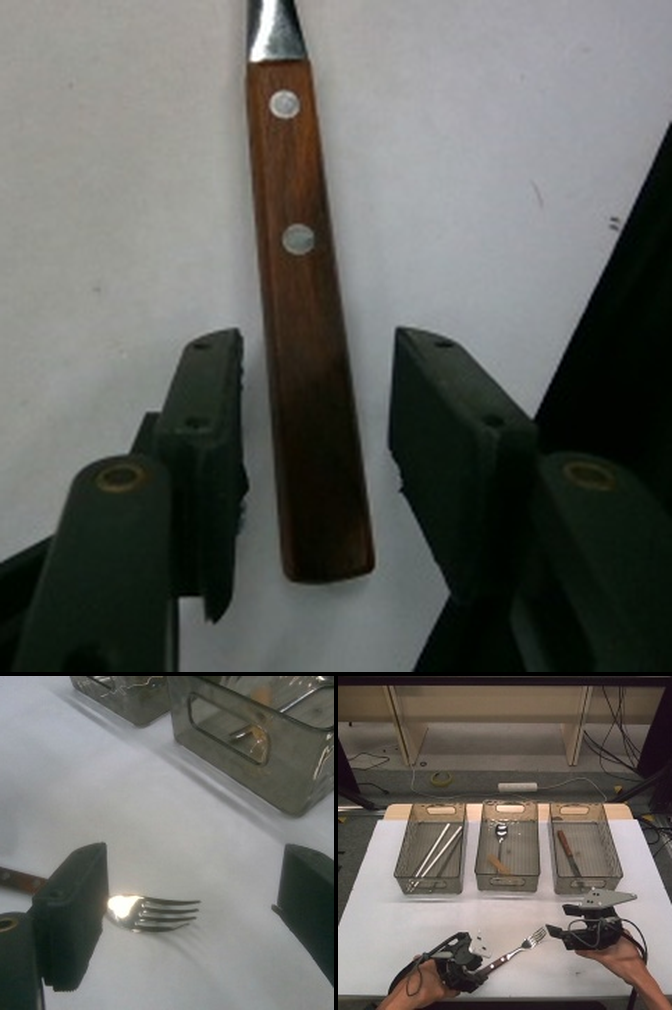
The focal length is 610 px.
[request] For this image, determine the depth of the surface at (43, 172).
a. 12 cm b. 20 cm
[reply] a
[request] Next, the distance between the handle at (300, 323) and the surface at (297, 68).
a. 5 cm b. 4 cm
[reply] a
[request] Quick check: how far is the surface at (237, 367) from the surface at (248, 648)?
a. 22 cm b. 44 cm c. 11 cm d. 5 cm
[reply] d
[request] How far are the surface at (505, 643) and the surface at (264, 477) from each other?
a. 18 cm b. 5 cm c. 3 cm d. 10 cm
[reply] b
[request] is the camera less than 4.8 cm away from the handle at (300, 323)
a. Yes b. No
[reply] b
